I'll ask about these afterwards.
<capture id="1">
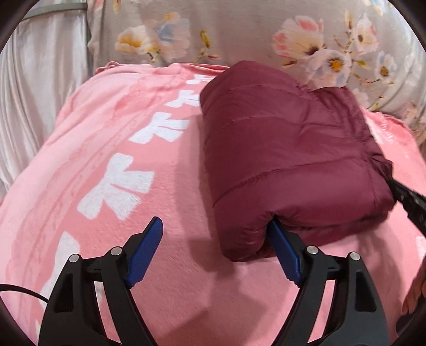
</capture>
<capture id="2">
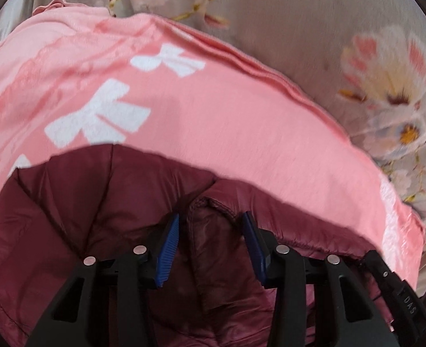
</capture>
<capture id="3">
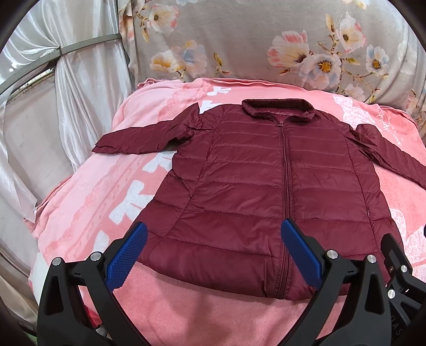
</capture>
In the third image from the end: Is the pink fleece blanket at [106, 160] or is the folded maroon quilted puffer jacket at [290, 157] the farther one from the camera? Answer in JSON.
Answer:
{"result": "pink fleece blanket"}
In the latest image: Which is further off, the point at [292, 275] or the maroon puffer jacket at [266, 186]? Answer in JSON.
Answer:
{"result": "maroon puffer jacket at [266, 186]"}
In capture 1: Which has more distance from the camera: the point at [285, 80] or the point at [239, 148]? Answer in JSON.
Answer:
{"result": "point at [285, 80]"}
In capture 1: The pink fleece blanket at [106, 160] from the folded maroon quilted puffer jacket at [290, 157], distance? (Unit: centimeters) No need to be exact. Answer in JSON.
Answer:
{"result_cm": 25}
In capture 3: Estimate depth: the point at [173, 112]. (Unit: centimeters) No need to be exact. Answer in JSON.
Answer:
{"result_cm": 59}
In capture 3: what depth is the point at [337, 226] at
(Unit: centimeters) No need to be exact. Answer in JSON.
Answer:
{"result_cm": 20}
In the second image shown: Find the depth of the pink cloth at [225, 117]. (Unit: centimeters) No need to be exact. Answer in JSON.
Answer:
{"result_cm": 20}
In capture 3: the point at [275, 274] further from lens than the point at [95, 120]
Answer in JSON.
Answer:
{"result": false}
